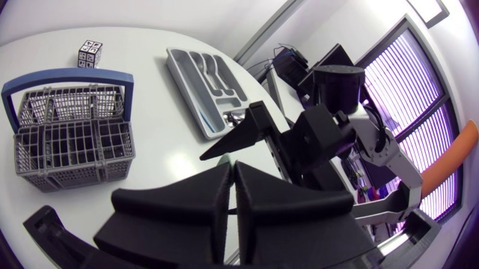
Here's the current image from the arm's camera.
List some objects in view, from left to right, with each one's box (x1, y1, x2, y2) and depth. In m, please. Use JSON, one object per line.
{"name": "gray cutlery tray", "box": [167, 48, 249, 139], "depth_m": 0.616}
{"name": "computer monitor", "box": [299, 43, 354, 96], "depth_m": 0.944}

